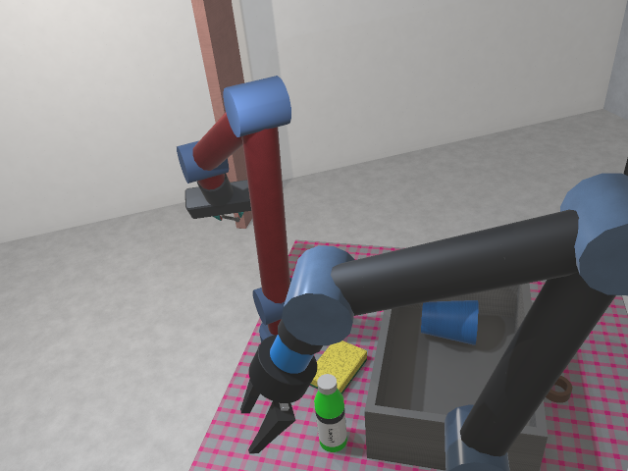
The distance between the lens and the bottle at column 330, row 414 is 867 millimeters.
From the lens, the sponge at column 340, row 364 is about 1045 millimeters away.
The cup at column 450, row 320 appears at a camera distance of 1051 millimeters.
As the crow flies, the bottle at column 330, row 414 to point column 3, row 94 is 2430 millimeters.
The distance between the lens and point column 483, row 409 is 653 millimeters.
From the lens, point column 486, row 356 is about 1059 millimeters away.
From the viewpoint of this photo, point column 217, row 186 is 1094 millimeters away.
